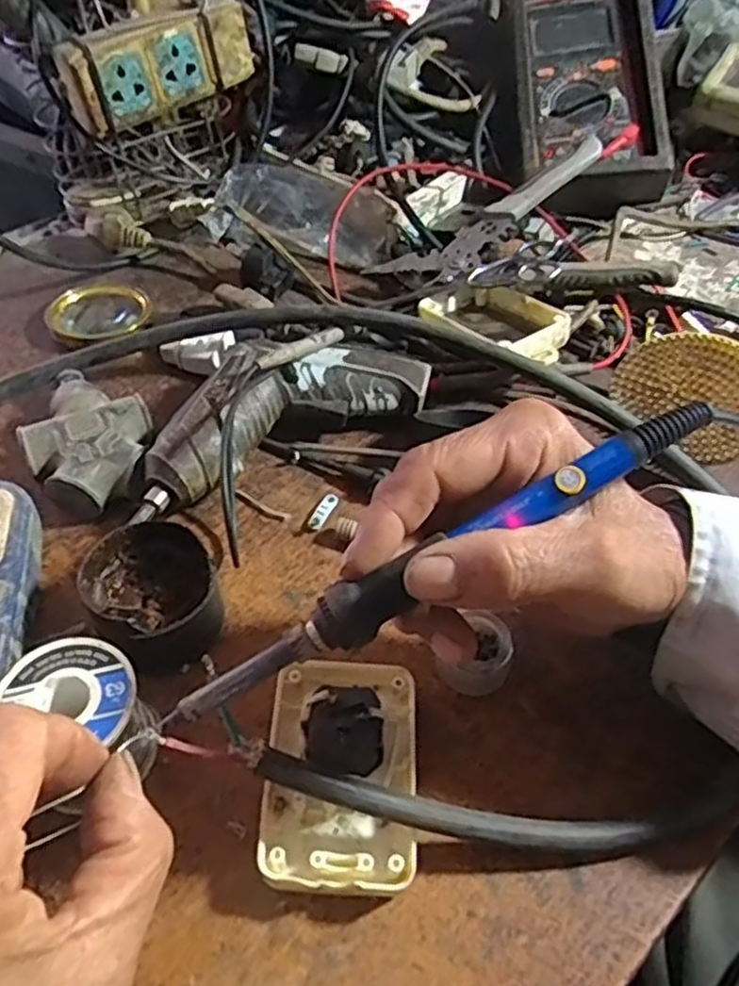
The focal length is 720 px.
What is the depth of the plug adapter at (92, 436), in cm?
40.3
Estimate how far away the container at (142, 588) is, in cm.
33.8
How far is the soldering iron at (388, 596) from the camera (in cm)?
23.5
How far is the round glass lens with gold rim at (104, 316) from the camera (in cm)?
49.7
